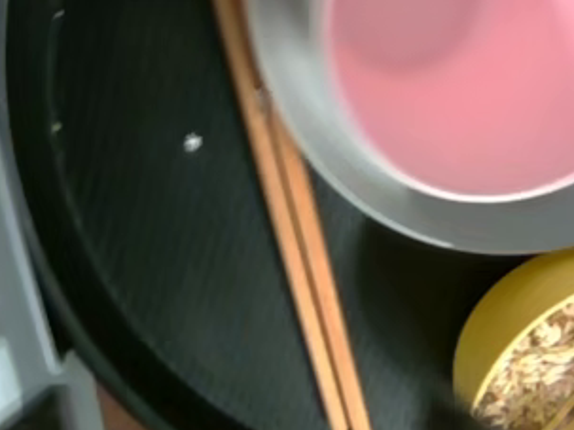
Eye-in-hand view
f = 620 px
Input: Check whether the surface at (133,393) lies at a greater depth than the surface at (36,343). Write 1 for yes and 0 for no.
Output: 1
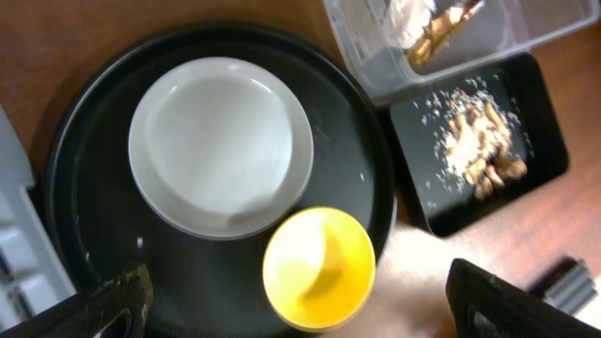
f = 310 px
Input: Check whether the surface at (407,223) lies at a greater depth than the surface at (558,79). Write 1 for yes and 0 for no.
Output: 0
